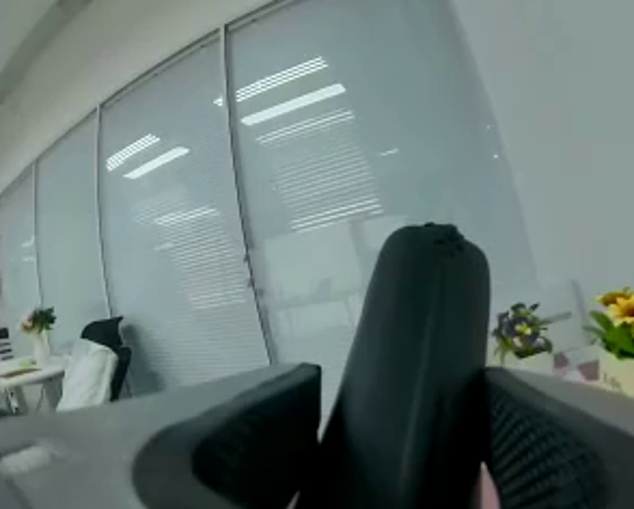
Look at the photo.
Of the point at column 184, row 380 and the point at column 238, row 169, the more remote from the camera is the point at column 184, row 380.
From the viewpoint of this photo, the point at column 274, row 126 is 1.33 m away.
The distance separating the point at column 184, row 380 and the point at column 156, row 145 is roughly 1.19 m.
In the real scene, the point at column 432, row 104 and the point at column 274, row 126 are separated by 0.66 m, point to point.
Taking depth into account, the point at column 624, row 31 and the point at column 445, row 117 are 0.64 m apart.
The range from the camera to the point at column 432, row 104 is 1.04 m.
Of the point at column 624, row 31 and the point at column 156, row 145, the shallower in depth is the point at column 624, row 31.
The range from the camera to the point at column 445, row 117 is 1.02 m.
